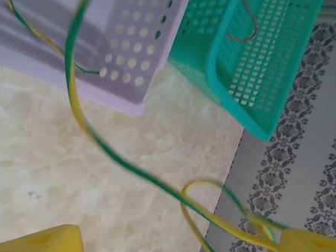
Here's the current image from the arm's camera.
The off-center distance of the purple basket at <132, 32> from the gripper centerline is 0.05 meters to the left.
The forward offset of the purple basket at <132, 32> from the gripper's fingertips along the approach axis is 0.21 meters.
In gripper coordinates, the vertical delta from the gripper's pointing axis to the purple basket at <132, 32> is 0.04 meters up.
